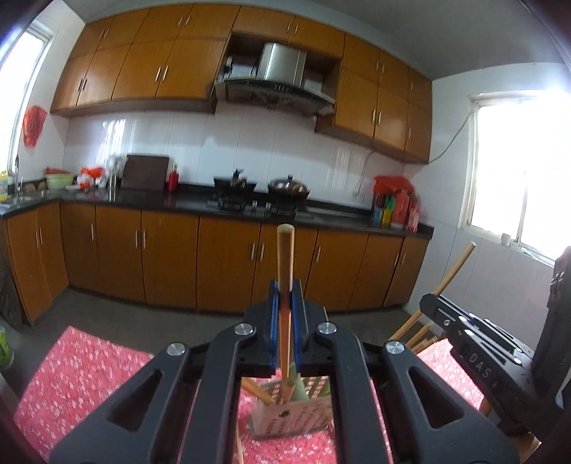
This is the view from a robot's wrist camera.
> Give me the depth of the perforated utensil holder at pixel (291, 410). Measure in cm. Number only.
20
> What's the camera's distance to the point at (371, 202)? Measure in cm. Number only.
214
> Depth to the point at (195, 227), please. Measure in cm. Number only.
124
